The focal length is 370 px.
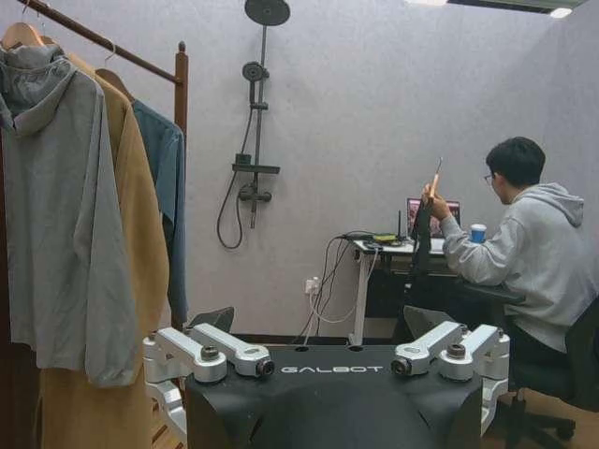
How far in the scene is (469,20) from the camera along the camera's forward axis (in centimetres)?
218.4

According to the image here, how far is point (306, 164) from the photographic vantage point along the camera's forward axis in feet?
7.303

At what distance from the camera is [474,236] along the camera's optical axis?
2216 mm

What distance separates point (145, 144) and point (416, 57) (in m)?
1.793

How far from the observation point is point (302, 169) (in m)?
2.228

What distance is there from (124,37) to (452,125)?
1.986 m

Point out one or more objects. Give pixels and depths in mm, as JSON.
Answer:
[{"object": "garment", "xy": [169, 186], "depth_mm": 1069}]

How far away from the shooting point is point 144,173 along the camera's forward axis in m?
0.821

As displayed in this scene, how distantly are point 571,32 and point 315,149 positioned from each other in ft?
5.385

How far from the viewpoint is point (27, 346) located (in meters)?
0.895

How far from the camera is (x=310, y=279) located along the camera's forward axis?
7.607 ft

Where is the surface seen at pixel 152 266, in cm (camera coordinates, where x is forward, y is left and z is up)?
(84.6, 34.3, -8.3)

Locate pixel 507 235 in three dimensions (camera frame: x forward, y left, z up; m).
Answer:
(1.270, -0.716, -0.018)

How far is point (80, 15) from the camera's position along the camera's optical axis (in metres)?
2.012

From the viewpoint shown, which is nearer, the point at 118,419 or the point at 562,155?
the point at 118,419

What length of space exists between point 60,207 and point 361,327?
67.60 inches

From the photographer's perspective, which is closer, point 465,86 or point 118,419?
point 118,419

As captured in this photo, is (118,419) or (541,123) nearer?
(118,419)
